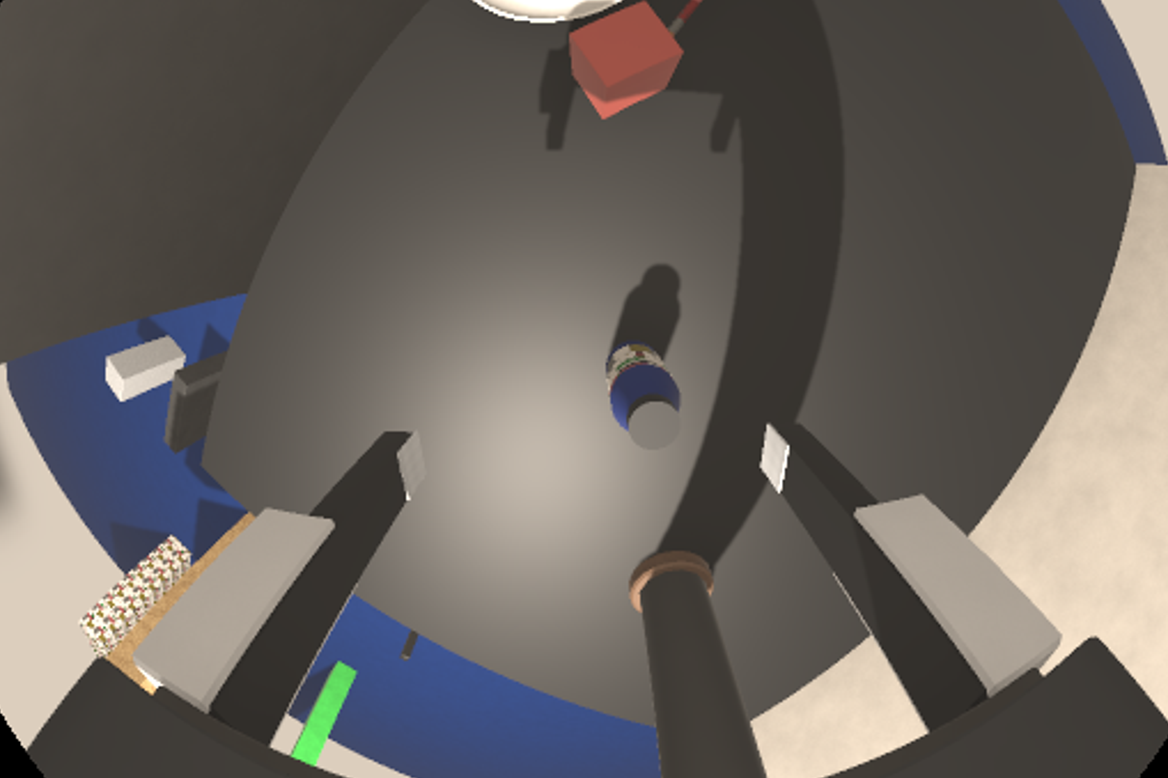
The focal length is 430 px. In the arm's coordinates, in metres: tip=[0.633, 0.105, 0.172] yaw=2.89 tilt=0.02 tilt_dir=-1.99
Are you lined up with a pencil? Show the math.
Pencil: at (691, 5)
Going straight down, the gripper lands at: (589, 320)
Offset right in the picture ≈ 0.093 m
Offset up in the picture ≈ 0.275 m
Picture right, in the arm's axes = (cos(yaw), sin(yaw)) = (cos(2.89), sin(2.89)) = (-0.969, 0.249)
Picture up, in the arm's axes = (-sin(yaw), cos(yaw)) = (-0.249, -0.969)
Move = offset right · picture right + offset up · picture up = 0.093 · (-0.969, 0.249) + 0.275 · (-0.249, -0.969) = (-0.159, -0.243) m
Goal = tip + move = (0.633, 0.105) + (-0.159, -0.243) = (0.474, -0.138) m
Distance to move = √((-0.159)² + (-0.243)²) = 0.290 m
Lined up (within 0.02 m)? 0.290 ≥ 0.02, so no
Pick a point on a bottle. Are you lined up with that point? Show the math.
Bottle: at (645, 391)
Going straight down, the gripper lands at: (589, 320)
Offset right in the picture ≈ 0.032 m
Offset up in the picture ≈ -0.025 m
Picture right, in the arm's axes = (cos(yaw), sin(yaw)) = (cos(2.89), sin(2.89)) = (-0.969, 0.249)
Picture up, in the arm's axes = (-sin(yaw), cos(yaw)) = (-0.249, -0.969)
Move = offset right · picture right + offset up · picture up = 0.032 · (-0.969, 0.249) + (-0.025) · (-0.249, -0.969) = (-0.025, 0.032) m
Goal = tip + move = (0.633, 0.105) + (-0.025, 0.032) = (0.608, 0.137) m
Distance to move = √((-0.025)² + 0.032²) = 0.041 m
Lined up (within 0.02 m)? 0.041 ≥ 0.02, so no
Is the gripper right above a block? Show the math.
Block: at (623, 58)
Going straight down, the gripper lands at: (589, 320)
Offset right in the picture ≈ 0.025 m
Offset up in the picture ≈ 0.184 m
Picture right, in the arm's axes = (cos(yaw), sin(yaw)) = (cos(2.89), sin(2.89)) = (-0.969, 0.249)
Picture up, in the arm's axes = (-sin(yaw), cos(yaw)) = (-0.249, -0.969)
Move = offset right · picture right + offset up · picture up = 0.025 · (-0.969, 0.249) + 0.184 · (-0.249, -0.969) = (-0.070, -0.172) m
Goal = tip + move = (0.633, 0.105) + (-0.070, -0.172) = (0.563, -0.067) m
Distance to move = √((-0.070)² + (-0.172)²) = 0.186 m
Lined up (within 0.02 m)? 0.186 ≥ 0.02, so no
